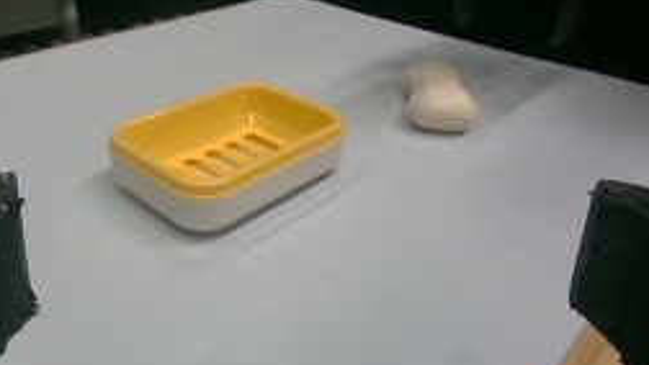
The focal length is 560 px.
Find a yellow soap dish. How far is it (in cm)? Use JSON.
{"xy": [215, 155], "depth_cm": 36.6}
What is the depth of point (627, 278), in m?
0.081
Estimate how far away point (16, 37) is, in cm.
206.2
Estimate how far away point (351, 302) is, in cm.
26.5
